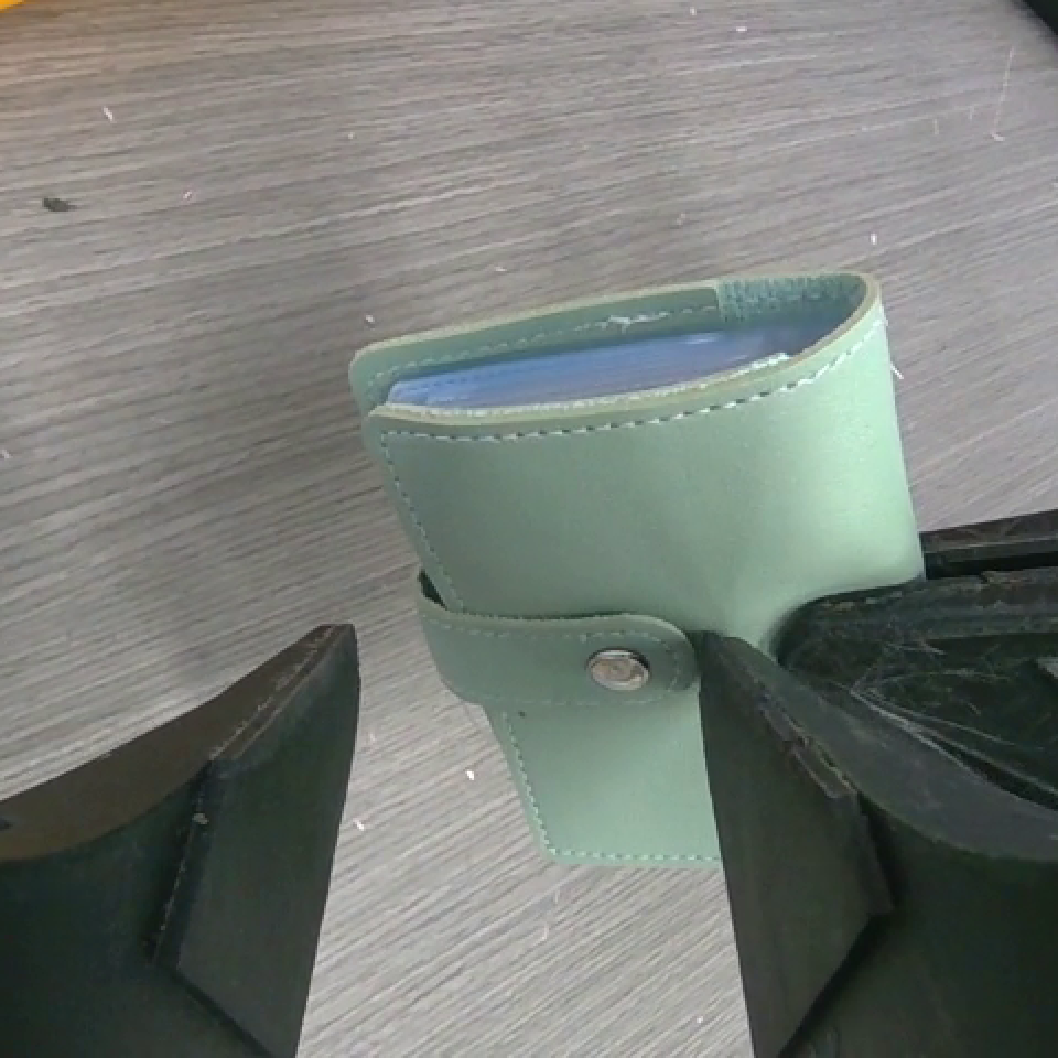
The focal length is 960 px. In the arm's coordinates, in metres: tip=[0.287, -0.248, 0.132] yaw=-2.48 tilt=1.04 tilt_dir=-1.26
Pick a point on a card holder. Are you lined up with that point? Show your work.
Card holder: at (644, 508)
Spot straight below the gripper: (521, 648)
Gap right in the picture ≈ 0.003 m
Gap up in the picture ≈ 0.020 m
Picture right, in the arm's axes = (cos(yaw), sin(yaw)) = (cos(-2.48), sin(-2.48)) = (-0.789, -0.614)
Picture up, in the arm's axes = (-sin(yaw), cos(yaw)) = (0.614, -0.789)
Move = gap right × picture right + gap up × picture up = 0.003 × (-0.789, -0.614) + 0.020 × (0.614, -0.789) = (0.010, -0.018) m
Target = tip + move = (0.287, -0.248) + (0.010, -0.018) = (0.297, -0.266) m
Length of the move = √(0.010² + (-0.018)²) = 0.021 m
Lined up (within 0.02 m)? 0.021 ≥ 0.02, so no
